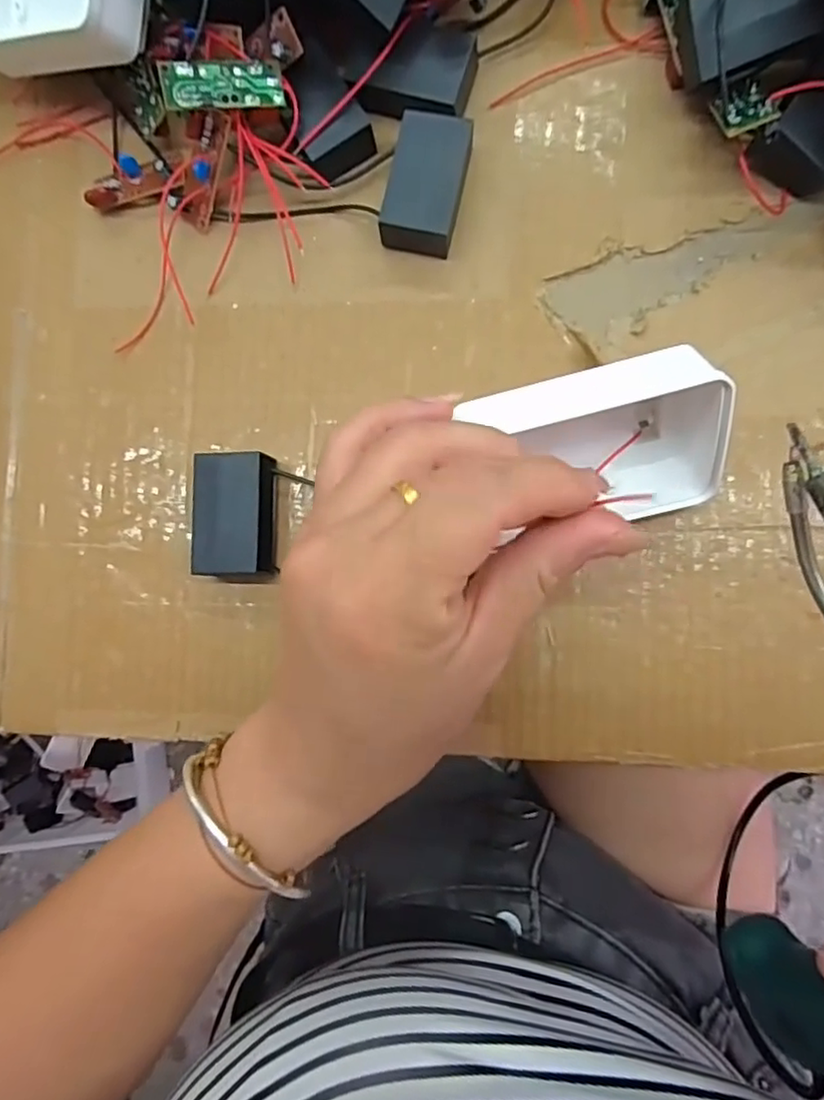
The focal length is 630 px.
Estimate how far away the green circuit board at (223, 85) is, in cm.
23.9
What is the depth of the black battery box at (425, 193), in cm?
25.2
